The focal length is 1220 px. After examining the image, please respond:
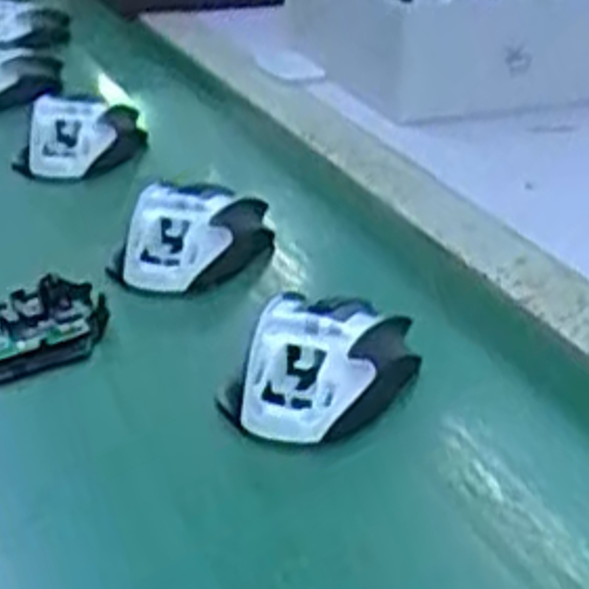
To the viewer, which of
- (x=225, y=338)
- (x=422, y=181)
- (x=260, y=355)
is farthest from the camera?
(x=422, y=181)

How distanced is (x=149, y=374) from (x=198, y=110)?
1.928 ft

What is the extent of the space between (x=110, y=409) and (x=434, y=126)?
448 mm

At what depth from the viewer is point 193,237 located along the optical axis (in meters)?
0.669

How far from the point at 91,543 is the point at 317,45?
2.246ft

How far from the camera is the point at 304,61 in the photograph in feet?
3.502

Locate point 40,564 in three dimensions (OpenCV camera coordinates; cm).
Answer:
(-9.4, 10.1, 44.8)

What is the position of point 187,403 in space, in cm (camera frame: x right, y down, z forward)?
(-4.9, 5.0, 56.0)

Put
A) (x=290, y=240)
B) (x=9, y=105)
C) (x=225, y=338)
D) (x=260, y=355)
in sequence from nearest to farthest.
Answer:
(x=260, y=355)
(x=225, y=338)
(x=290, y=240)
(x=9, y=105)

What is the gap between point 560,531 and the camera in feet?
1.536

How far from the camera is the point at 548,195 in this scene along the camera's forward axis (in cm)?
80.2

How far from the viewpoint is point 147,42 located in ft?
3.499

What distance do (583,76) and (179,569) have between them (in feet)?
2.133

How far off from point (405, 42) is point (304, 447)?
477 millimetres

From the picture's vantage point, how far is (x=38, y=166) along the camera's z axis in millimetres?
805

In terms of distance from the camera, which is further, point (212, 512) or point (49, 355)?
point (49, 355)

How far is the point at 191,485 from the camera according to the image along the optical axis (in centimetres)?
50.4

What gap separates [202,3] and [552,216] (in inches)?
24.20

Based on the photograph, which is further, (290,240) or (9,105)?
(9,105)

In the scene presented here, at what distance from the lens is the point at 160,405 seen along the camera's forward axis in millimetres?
559

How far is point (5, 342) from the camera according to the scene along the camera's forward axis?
23.29 inches

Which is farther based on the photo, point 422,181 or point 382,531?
point 422,181

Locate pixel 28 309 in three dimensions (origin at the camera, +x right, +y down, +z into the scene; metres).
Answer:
(-0.134, 0.008, 0.613)
